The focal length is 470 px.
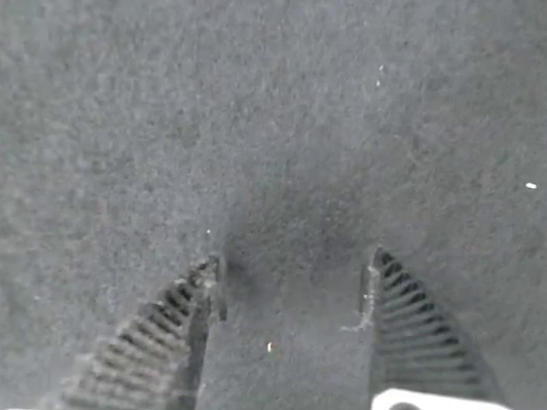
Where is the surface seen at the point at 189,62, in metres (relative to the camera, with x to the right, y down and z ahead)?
(-0.020, -0.034, 0.110)

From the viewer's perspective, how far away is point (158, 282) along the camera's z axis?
0.406ft

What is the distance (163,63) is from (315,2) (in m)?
0.04

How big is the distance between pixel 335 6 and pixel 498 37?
41 millimetres

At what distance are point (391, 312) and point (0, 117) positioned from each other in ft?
0.33

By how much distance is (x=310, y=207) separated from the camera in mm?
123

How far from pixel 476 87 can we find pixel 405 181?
0.094 ft

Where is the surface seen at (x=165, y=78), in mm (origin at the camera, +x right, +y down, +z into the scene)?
(-26, -30, 111)

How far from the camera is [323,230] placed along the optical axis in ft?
0.41

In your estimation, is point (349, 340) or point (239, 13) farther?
point (349, 340)

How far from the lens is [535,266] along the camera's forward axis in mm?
135

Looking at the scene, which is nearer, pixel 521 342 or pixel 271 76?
pixel 271 76

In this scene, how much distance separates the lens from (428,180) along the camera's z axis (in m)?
0.12

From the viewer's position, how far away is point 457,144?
12.3 centimetres

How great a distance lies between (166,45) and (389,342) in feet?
0.27

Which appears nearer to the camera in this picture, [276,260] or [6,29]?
[6,29]

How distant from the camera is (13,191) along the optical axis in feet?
0.37

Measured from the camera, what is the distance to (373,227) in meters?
0.13

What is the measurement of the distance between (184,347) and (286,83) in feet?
0.21

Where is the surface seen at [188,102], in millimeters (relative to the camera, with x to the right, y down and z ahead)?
(-21, -25, 113)

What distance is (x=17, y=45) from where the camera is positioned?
105 mm
